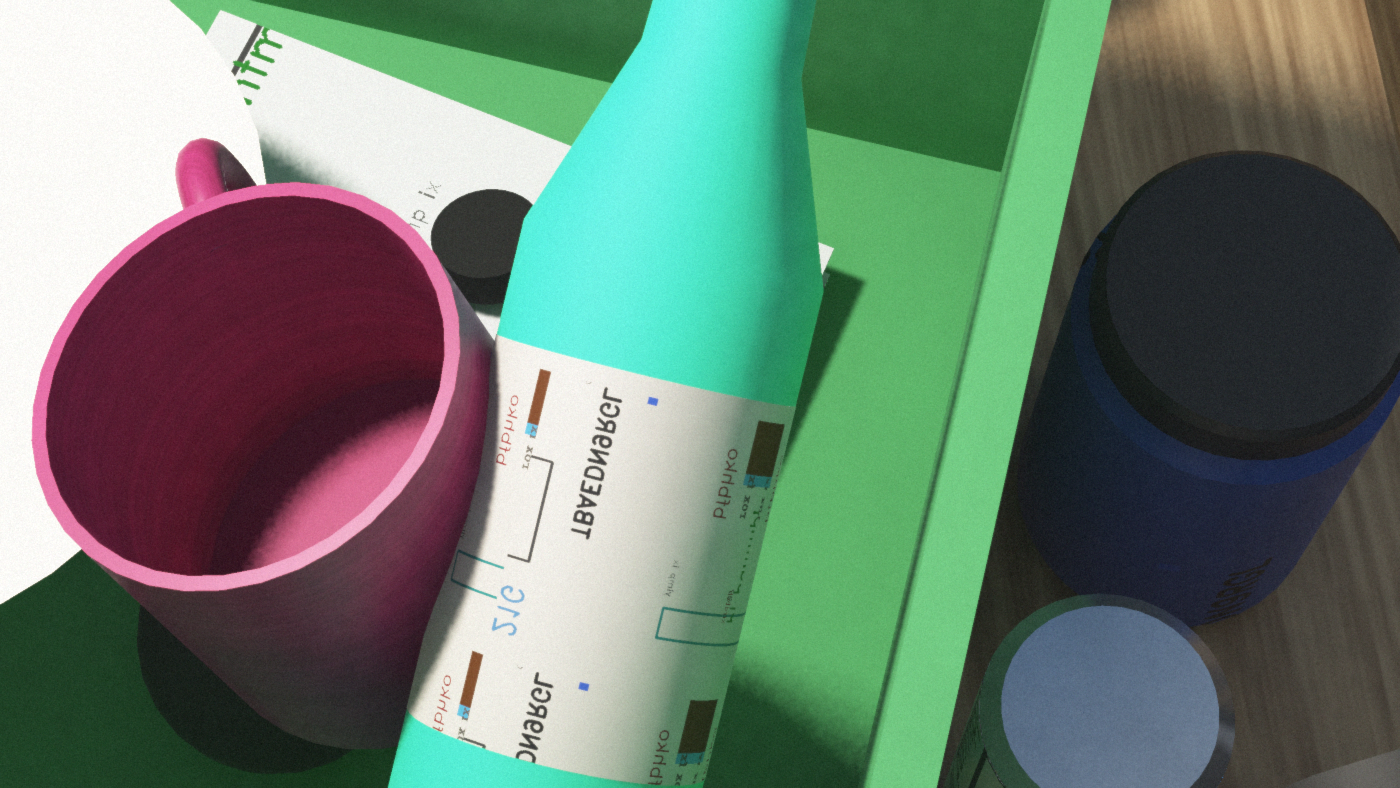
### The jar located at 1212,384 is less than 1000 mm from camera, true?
Yes.

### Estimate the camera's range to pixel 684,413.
Approximately 547 mm.

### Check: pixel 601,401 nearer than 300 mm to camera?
No.

